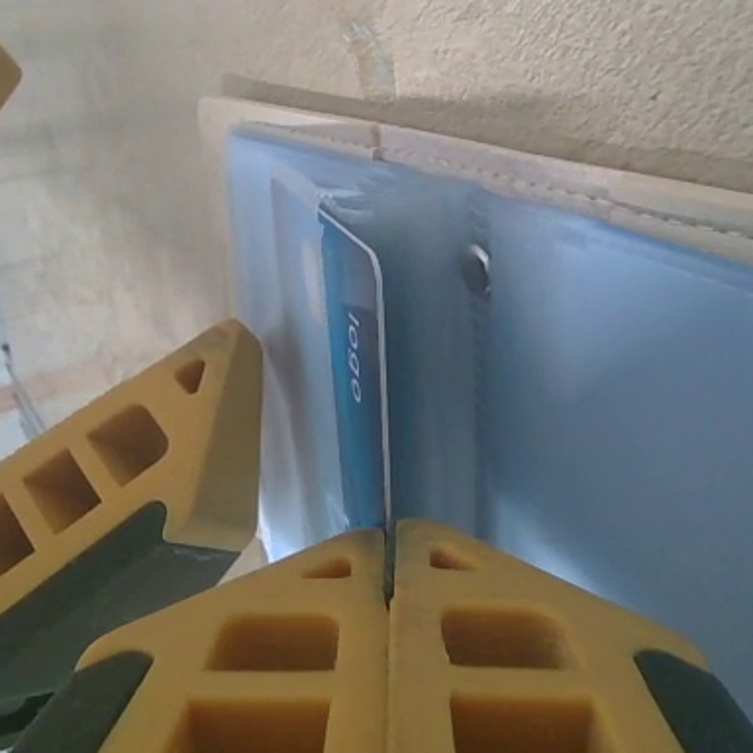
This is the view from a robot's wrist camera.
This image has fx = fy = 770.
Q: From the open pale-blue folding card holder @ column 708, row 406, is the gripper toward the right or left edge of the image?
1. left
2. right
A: 1
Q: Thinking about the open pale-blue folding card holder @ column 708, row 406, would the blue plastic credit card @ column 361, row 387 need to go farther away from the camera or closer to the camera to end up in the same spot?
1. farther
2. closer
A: 2
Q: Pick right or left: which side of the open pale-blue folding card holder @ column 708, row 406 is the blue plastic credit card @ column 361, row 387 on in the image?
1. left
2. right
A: 1
